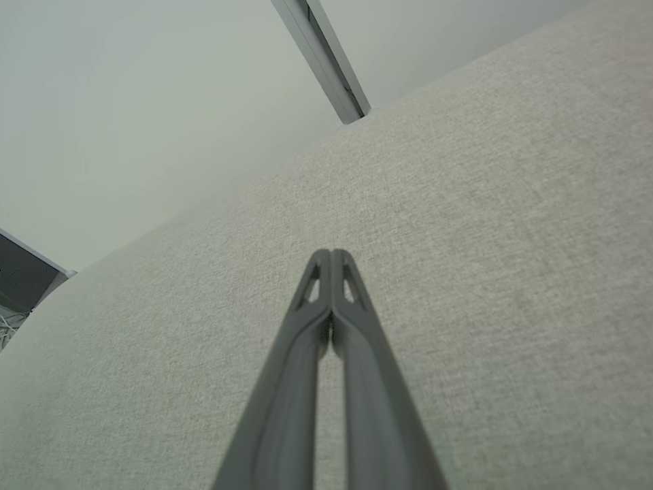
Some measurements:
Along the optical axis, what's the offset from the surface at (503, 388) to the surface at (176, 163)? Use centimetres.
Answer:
62.5
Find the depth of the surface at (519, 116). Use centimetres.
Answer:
21.0
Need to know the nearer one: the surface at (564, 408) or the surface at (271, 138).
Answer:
surface at (564, 408)
